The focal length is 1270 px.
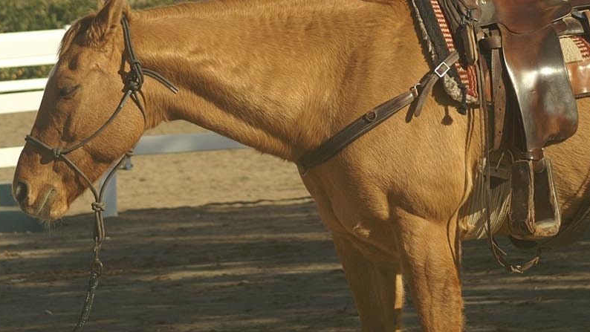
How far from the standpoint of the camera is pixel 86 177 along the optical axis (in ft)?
14.5

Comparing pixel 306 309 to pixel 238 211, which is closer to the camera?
pixel 306 309

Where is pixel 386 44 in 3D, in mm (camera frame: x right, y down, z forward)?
(329, -433, 4554)

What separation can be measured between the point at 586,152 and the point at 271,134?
1.24 m

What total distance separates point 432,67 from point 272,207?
8.92 metres

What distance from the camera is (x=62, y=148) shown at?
173 inches

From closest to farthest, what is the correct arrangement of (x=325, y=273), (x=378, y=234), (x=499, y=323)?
1. (x=378, y=234)
2. (x=499, y=323)
3. (x=325, y=273)

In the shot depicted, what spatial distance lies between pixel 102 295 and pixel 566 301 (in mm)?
3478

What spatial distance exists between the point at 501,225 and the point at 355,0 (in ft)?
3.29

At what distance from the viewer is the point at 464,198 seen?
4.54 metres

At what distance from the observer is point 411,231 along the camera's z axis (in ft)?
14.4

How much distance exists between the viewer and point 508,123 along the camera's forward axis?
4619mm

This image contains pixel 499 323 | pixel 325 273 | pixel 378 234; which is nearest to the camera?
pixel 378 234

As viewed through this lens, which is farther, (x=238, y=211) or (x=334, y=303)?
(x=238, y=211)

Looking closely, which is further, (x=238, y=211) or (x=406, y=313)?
(x=238, y=211)

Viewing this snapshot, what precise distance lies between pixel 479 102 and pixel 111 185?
29.1ft

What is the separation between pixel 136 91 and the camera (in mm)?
4380

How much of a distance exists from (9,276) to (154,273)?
1.23 metres

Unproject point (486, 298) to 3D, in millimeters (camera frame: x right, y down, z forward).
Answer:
(1354, 941, 8917)

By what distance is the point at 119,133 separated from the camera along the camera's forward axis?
4405mm

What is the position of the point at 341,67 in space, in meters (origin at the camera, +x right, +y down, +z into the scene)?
(0.17, -0.35, 4.55)

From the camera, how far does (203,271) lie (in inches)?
410

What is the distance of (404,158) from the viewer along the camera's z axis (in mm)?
4387
